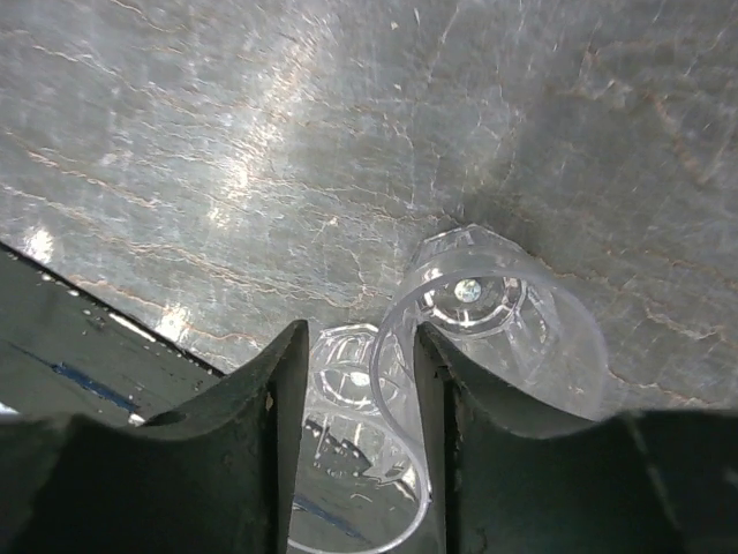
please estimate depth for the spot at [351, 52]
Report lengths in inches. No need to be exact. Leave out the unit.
8
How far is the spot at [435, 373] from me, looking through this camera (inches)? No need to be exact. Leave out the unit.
4
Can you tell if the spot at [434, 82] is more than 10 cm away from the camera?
yes
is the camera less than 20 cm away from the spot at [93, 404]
no
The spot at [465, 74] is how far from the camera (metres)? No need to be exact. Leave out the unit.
0.21
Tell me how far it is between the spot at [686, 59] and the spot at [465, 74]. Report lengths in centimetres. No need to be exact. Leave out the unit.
9
